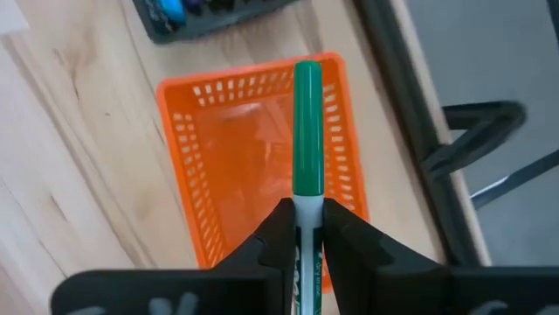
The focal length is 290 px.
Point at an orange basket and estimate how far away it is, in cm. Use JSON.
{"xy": [225, 108], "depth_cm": 22.1}
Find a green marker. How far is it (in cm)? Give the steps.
Pixel: (307, 86)
Endpoints: (293, 188), (323, 188)
Size in pixels = 323 - 293 = 30 px
Actual size ~ 1.0 cm
Distance = focal length * actual size / size in pixels = 290 * 1.0 / 30 = 9.7 cm
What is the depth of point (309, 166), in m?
0.096
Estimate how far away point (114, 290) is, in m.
0.036
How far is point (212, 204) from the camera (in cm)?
22.3
